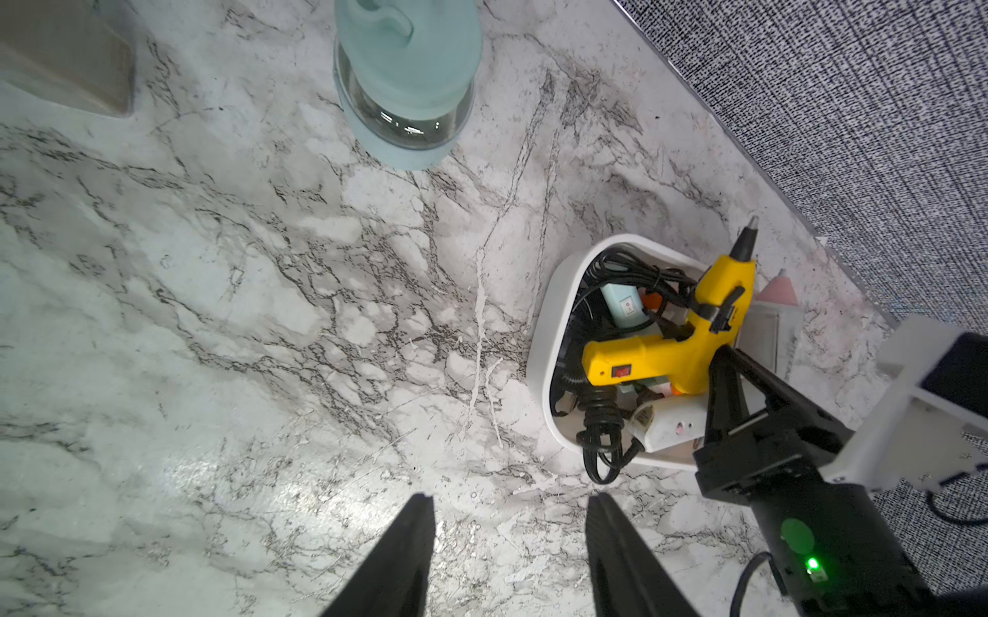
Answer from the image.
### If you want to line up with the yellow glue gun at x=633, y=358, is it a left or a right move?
Right.

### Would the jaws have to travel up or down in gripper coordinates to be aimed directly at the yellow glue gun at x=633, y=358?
Down.

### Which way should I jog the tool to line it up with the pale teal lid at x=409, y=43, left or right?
Left.

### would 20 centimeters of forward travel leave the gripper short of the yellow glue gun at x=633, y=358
No.

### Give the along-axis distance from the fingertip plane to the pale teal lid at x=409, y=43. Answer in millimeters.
128 millimeters.

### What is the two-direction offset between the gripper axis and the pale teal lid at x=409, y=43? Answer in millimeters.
43 millimeters left and 120 millimeters up.

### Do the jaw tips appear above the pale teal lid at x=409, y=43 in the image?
No.

